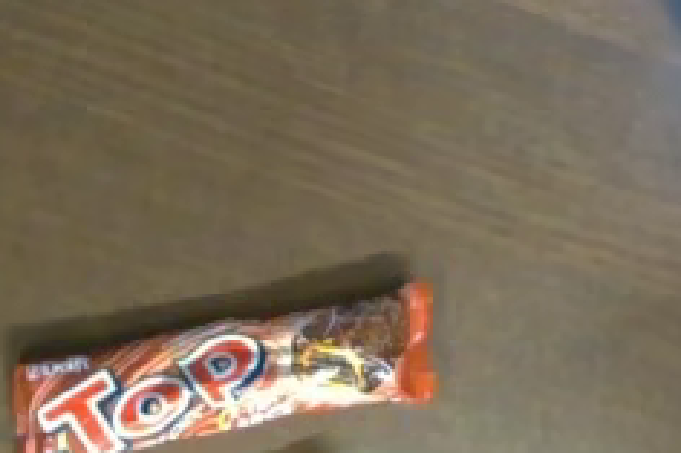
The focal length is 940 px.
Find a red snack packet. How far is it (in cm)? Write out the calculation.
Pixel: (191, 385)
Endpoints: (19, 426), (425, 339)
Size in pixels = √((425 − 19)² + (426 − 339)²) = 415 px
True size ≈ 17.3 cm
Depth = focal length × true size ÷ size in pixels = 940 × 17.3 ÷ 415 = 39.2 cm
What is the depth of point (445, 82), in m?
0.415
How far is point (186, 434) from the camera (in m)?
0.385
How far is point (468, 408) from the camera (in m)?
0.417
